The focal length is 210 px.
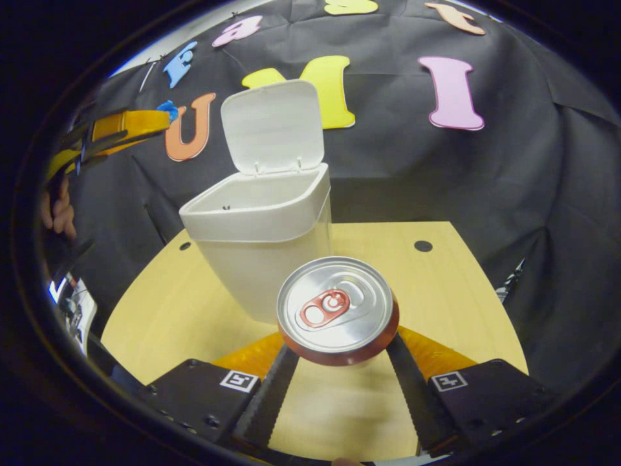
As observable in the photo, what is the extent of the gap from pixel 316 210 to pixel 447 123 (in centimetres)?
47.2

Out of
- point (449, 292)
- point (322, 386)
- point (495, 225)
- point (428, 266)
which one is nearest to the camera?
point (322, 386)

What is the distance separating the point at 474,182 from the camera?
463 millimetres

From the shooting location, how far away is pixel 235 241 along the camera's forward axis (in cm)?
25.1

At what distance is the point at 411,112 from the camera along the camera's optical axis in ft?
1.371

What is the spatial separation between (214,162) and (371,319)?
76.8 cm

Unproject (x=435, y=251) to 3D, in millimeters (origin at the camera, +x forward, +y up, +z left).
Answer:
(487, -56, -336)

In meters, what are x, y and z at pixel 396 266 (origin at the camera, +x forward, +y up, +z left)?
(0.471, -0.093, -0.209)

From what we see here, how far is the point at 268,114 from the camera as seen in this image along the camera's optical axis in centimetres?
30.3

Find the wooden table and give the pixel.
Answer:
[454, 304]

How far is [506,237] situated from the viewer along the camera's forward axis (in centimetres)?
48.1

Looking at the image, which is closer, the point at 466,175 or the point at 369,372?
the point at 369,372

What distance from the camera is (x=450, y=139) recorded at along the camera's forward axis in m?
0.414

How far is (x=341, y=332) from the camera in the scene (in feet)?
0.272

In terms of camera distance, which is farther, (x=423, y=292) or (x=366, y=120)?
(x=366, y=120)

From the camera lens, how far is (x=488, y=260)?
0.562 m

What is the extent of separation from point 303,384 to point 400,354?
0.288 metres

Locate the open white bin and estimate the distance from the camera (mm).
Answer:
(263, 219), 224 mm

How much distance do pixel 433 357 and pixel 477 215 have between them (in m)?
0.667

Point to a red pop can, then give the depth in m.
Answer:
[336, 311], 0.089 m
